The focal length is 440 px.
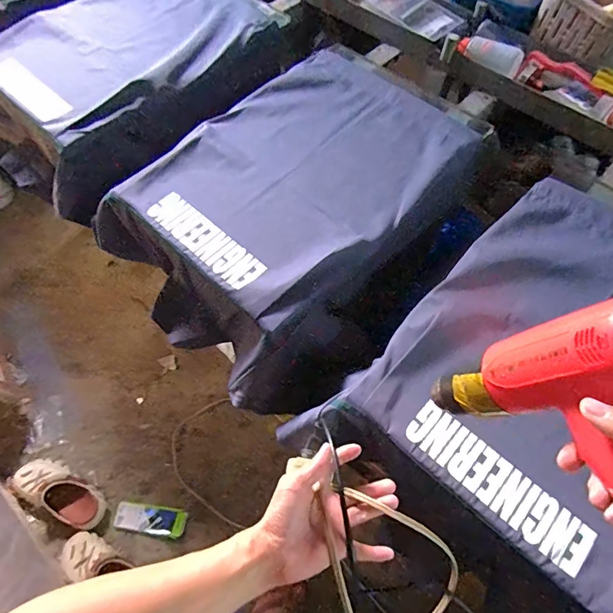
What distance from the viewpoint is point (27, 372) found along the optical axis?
1.591 meters

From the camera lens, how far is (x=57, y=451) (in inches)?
56.73

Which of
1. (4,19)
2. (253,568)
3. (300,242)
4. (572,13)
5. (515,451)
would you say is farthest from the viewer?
(4,19)

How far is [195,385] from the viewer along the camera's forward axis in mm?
1577

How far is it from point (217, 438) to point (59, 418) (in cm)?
55.2

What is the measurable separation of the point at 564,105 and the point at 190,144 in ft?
2.551

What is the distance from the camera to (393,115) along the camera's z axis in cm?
90.0

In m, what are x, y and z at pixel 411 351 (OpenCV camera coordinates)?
(0.149, 0.064, 0.626)

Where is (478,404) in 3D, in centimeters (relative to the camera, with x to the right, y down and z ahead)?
(16.7, 9.5, 43.1)

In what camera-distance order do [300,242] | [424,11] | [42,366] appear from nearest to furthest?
[300,242] < [424,11] < [42,366]

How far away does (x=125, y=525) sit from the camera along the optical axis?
4.322 ft

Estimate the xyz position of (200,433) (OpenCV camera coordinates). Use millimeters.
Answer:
(-358, 429, 1496)

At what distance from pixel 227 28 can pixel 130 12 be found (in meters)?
0.280

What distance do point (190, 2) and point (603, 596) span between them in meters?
1.464

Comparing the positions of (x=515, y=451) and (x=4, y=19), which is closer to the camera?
(x=515, y=451)

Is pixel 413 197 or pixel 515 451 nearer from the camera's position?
pixel 515 451

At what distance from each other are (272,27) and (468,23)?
460mm

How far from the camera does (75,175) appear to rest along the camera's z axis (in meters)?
0.921

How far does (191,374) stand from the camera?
160.9 cm

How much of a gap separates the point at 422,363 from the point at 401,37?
0.845 m

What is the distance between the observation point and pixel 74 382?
1588mm

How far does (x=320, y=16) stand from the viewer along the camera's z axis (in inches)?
44.41
